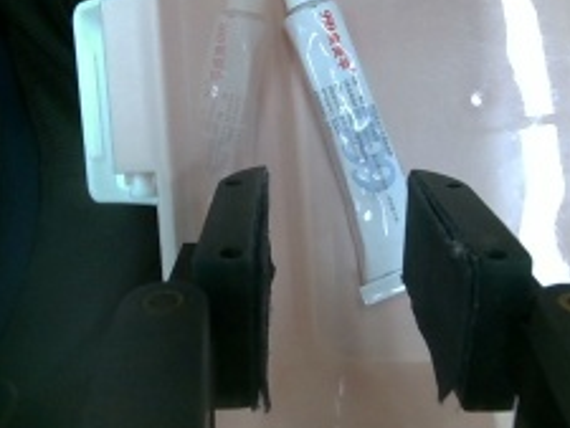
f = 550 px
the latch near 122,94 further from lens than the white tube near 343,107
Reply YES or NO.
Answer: NO
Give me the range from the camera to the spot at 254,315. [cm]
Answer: 7.9 centimeters
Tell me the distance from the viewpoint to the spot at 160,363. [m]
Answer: 0.063 meters
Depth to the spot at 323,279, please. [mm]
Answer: 224 millimeters
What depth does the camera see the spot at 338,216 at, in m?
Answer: 0.218 meters
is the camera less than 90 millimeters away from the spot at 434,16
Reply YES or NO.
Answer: NO
